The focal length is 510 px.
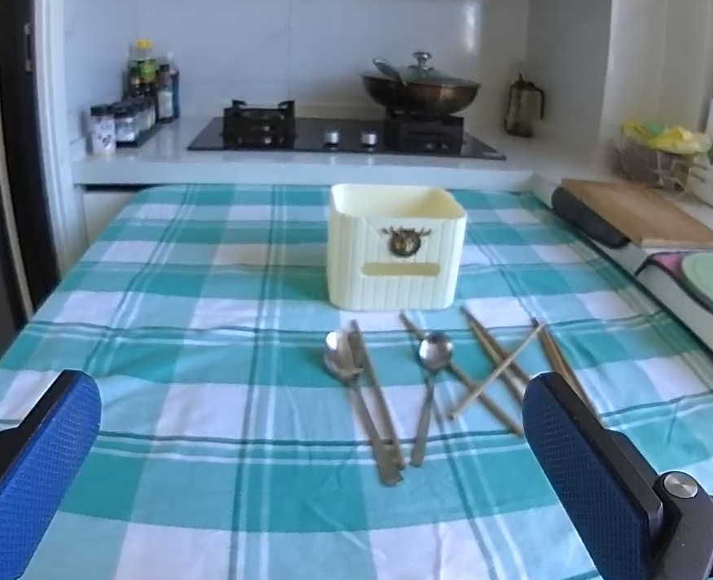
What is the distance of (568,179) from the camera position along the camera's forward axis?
3.127 feet

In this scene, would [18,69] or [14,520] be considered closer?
[14,520]

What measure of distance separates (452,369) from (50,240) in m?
0.878

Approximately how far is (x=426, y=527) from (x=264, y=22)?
56.34 inches

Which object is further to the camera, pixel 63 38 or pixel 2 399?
pixel 63 38

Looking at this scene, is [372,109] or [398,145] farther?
[372,109]

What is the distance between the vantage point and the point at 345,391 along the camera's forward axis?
0.489 m

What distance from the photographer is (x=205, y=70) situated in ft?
4.555

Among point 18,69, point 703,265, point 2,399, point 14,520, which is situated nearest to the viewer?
point 14,520

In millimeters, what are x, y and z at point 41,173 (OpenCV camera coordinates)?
(-639, -225, 867)

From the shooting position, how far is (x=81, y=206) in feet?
3.225

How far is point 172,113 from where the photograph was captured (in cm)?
133.2

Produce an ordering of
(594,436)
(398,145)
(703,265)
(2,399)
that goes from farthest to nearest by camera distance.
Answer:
(398,145) > (703,265) > (2,399) > (594,436)

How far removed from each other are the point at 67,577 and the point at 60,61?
0.938 metres

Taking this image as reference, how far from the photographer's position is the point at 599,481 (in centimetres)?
8.2

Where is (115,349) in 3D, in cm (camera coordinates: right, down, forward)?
(-25.8, 7.0, 50.3)

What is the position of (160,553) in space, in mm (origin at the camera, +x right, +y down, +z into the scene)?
(-130, 188, 301)

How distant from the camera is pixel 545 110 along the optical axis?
1386 millimetres

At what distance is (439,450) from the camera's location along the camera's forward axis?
16.62 inches

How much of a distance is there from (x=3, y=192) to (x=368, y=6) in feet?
3.755

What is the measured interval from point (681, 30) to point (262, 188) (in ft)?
3.617

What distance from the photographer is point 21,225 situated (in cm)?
91.4

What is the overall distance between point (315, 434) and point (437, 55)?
1.366 meters
